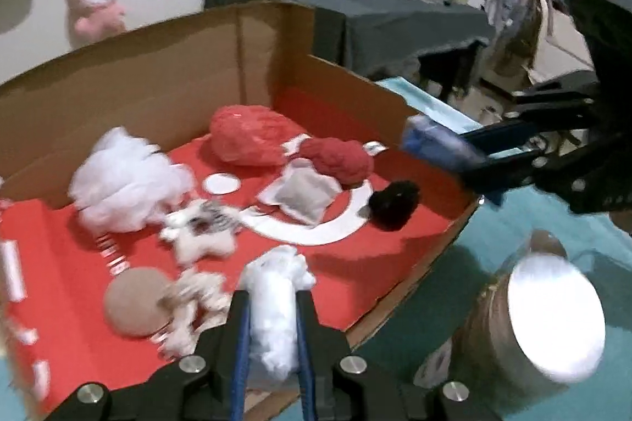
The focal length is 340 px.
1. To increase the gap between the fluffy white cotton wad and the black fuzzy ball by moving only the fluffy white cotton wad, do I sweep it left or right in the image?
Left.
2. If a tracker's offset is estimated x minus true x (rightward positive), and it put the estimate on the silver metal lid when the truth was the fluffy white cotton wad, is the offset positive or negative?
Positive.
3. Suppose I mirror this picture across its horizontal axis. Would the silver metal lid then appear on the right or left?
Right.
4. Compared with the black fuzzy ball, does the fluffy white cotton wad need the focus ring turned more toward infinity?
No.
